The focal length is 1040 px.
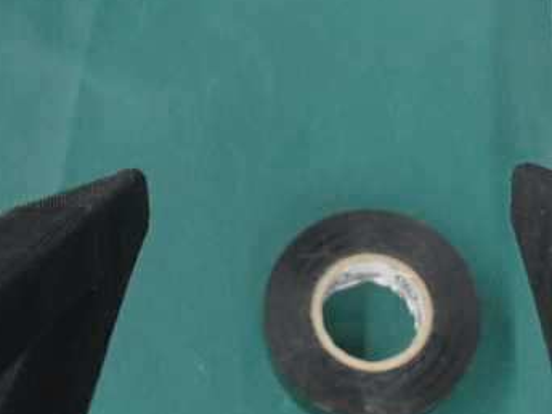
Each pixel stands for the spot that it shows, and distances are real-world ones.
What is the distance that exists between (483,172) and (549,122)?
31 mm

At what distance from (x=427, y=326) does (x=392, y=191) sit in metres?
0.05

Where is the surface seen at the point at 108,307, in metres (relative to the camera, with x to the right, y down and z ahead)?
(-0.023, 0.014, 0.145)

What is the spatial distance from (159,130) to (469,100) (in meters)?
0.11

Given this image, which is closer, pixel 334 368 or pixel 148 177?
pixel 334 368

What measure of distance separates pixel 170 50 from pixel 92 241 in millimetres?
234

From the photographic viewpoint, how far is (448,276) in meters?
0.32

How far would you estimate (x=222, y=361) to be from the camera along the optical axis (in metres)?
0.32

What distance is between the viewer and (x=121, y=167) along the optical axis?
0.34 metres

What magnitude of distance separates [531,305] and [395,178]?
0.06 meters

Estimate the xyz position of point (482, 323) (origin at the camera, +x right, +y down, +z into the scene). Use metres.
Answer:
(0.065, 0.037, 0.326)

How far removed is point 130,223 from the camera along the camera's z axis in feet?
0.50

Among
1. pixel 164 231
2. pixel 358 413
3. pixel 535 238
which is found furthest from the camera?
pixel 164 231

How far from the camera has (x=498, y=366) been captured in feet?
1.05

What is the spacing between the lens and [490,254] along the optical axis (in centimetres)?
33.4

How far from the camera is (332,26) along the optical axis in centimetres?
36.6

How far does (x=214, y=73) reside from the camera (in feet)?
1.18

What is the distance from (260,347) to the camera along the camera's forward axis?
0.32m

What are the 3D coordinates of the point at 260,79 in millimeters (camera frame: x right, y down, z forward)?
(-5, -44, 358)

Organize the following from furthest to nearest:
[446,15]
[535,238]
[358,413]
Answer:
[446,15] > [358,413] > [535,238]

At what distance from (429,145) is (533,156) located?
3.6cm

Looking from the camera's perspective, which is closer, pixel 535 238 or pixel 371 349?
pixel 535 238

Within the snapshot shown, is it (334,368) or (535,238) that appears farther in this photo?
(334,368)
